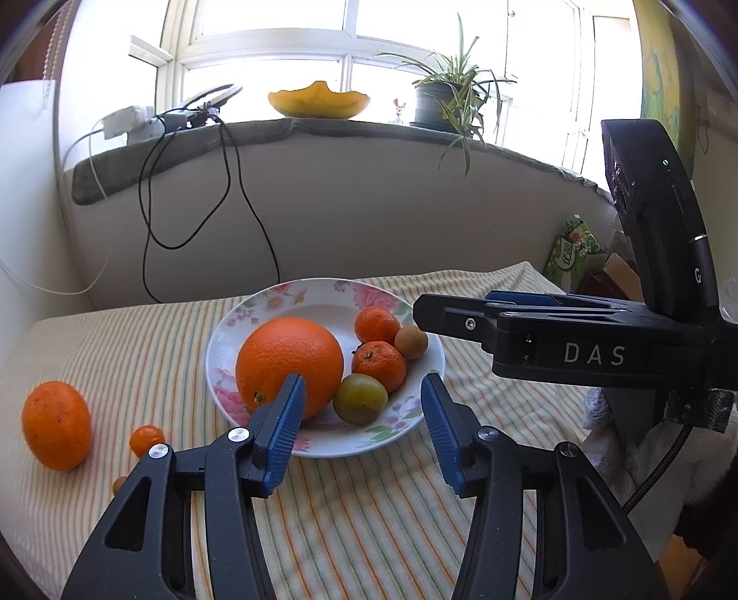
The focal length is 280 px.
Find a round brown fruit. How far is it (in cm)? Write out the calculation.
Pixel: (411, 340)
Edges: (399, 331), (424, 352)
Size in the image = sqrt((424 - 399)^2 + (352 - 331)^2) = 33 px
Real size ≈ 2.5 cm
Distance = focal length * real size / size in the image = 280 * 2.5 / 33 = 21.2 cm
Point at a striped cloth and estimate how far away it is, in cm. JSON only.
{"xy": [372, 525], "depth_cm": 12.7}
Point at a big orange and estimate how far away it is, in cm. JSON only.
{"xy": [282, 346], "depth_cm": 14.9}
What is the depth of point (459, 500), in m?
0.140
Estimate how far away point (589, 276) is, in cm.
62.0
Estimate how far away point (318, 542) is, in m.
0.115
